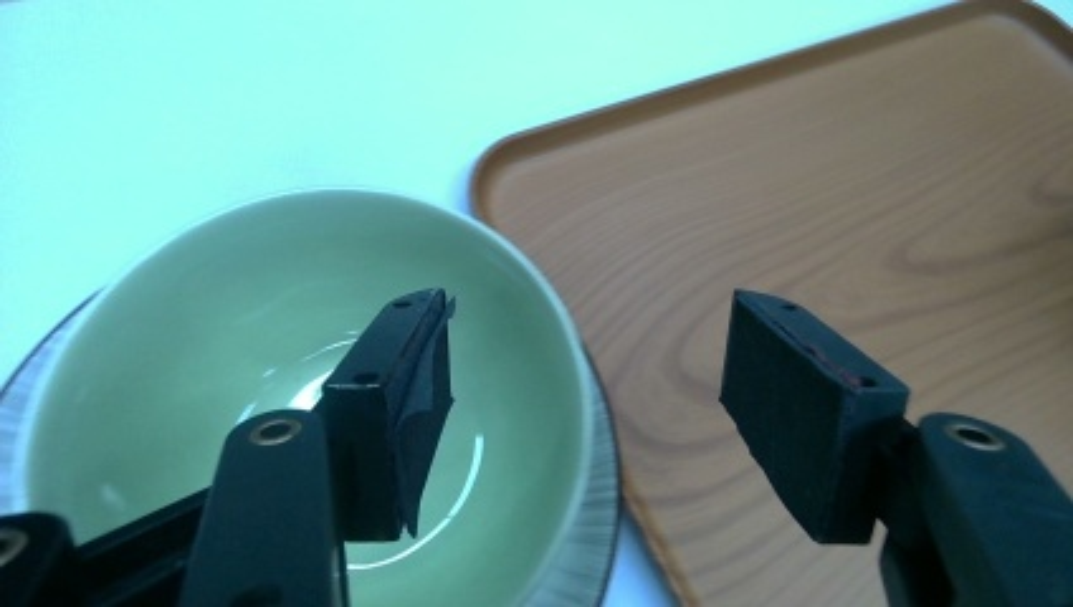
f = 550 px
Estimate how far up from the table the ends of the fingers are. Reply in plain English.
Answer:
I'd estimate 3.7 inches.
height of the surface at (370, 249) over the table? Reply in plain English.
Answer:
It's 2.1 inches up.
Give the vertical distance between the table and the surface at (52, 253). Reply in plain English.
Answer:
It's 0.0 inches up.
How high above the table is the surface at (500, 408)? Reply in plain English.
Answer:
It's 1.1 inches up.
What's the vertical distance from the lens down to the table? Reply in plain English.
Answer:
It's 7.8 inches up.
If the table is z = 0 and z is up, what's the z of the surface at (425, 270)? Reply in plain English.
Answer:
Its height is 2.0 inches.
